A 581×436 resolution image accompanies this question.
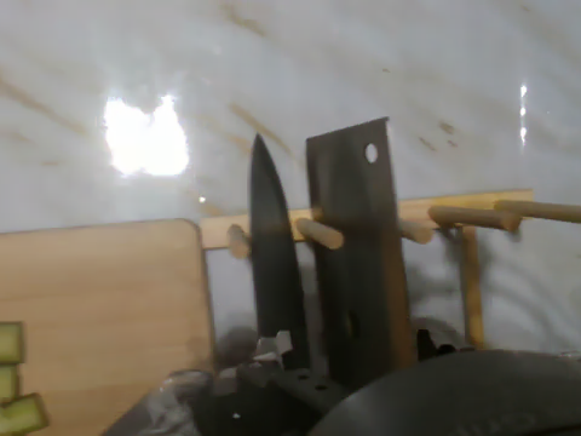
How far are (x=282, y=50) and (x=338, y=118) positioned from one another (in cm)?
5.6

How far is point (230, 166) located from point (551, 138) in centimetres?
21.6

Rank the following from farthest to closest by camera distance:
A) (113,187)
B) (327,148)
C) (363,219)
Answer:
(113,187), (327,148), (363,219)

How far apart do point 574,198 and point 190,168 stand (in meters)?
0.259

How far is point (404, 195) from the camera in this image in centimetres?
36.8

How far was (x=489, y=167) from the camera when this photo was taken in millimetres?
375

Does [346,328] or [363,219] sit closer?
[363,219]

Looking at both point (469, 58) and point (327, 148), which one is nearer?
point (327, 148)

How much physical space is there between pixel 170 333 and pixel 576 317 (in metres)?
0.275

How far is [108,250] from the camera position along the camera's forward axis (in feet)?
1.068

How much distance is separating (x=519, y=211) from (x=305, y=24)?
0.570 ft

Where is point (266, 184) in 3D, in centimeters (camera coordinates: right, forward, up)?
(-1.4, 32.0, 2.0)

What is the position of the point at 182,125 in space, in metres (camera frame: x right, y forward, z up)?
(-0.069, 0.347, 0.059)

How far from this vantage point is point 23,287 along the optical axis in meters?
0.320

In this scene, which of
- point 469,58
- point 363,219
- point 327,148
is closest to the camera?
point 363,219

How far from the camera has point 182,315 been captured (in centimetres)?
33.4

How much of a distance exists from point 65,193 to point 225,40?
14.0cm

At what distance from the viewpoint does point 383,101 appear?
0.364 meters

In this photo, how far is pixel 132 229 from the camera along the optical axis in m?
0.327

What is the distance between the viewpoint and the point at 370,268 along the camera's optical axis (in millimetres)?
292

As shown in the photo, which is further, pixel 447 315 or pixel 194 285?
pixel 447 315

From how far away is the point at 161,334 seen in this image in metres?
0.333

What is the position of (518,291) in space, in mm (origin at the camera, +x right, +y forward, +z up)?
(154, 382, -50)
